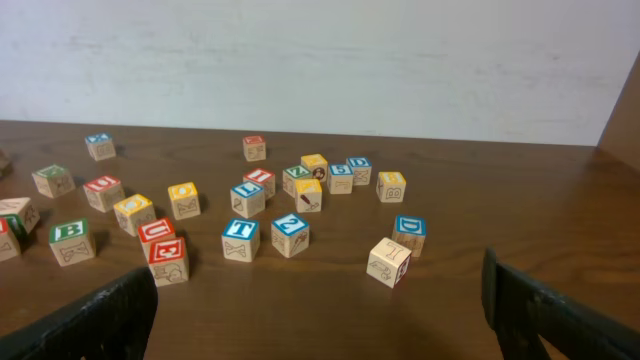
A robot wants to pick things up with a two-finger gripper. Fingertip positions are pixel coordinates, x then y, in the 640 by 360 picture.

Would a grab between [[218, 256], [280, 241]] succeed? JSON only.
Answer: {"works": false, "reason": "blocked"}

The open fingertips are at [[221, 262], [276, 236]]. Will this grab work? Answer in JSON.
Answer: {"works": false, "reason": "blocked"}

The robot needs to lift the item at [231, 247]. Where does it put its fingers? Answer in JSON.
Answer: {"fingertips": [[218, 242], [267, 251]]}

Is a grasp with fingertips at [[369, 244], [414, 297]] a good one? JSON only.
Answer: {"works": true}

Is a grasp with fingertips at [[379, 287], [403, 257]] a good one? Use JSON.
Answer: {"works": true}

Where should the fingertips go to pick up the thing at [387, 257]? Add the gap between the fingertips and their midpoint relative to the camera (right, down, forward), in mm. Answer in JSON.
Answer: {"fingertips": [[365, 256], [411, 284]], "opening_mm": 53, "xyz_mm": [70, 90, 323]}

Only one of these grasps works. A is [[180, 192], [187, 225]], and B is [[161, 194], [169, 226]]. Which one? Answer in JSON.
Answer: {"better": "A", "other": "blocked"}

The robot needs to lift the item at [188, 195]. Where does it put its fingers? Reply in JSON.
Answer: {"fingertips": [[163, 212], [207, 202]]}

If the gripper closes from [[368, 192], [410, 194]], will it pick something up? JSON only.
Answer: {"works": true}

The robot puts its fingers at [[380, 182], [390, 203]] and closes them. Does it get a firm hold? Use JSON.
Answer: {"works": true}

